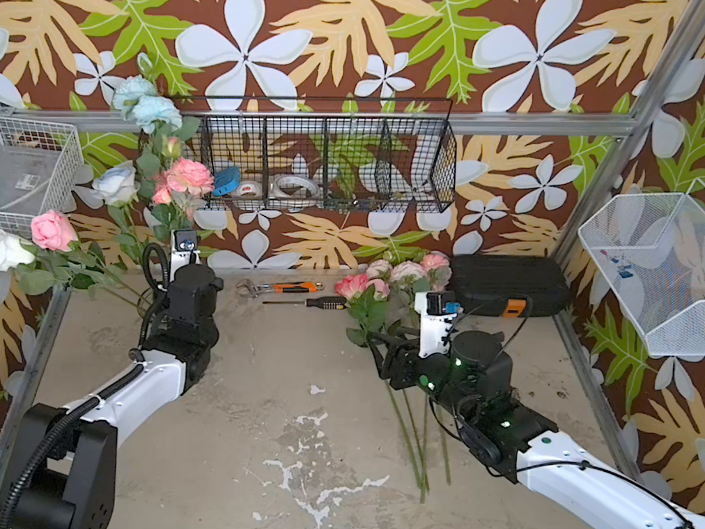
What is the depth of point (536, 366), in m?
1.06
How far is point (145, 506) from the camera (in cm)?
88.8
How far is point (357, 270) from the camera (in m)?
1.27
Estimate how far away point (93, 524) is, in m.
0.49
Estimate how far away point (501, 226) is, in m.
1.17
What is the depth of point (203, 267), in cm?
71.5
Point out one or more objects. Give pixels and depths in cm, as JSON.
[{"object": "single pink rose stem", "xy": [379, 271], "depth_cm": 118.0}, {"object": "black yellow screwdriver", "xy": [338, 302], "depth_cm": 114.2}, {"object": "orange black adjustable wrench", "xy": [244, 286], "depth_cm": 119.7}, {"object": "black zip case", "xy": [516, 284], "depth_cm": 120.3}]
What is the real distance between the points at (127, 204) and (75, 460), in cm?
48.9
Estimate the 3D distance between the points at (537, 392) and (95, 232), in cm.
101.9
